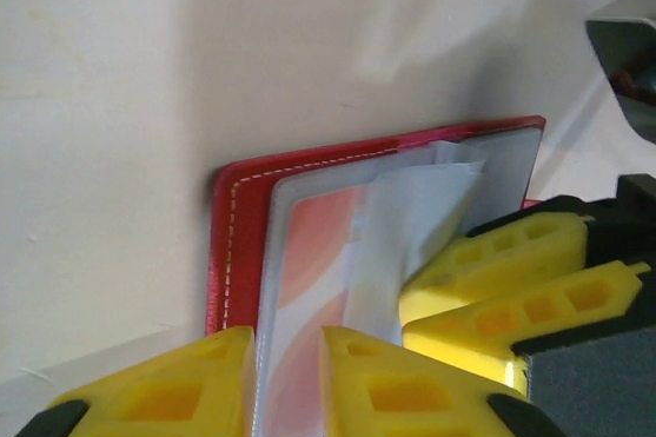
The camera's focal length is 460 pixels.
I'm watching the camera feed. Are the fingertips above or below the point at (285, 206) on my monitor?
In the image, the fingertips are below the point at (285, 206).
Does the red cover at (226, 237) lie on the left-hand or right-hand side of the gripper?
Relative to my fingers, the red cover at (226, 237) is on my left.
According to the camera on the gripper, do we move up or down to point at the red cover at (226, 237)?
In the camera picture, the vertical way to aim at the red cover at (226, 237) is up.
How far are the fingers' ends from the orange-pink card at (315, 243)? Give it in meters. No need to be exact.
The orange-pink card at (315, 243) lies roughly 0.03 m from the fingertips.
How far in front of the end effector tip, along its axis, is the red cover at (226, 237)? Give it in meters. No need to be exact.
Measured along the approach axis, the fingertips are short of the red cover at (226, 237) by 0.01 m.
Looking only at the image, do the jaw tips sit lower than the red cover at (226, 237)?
Yes.
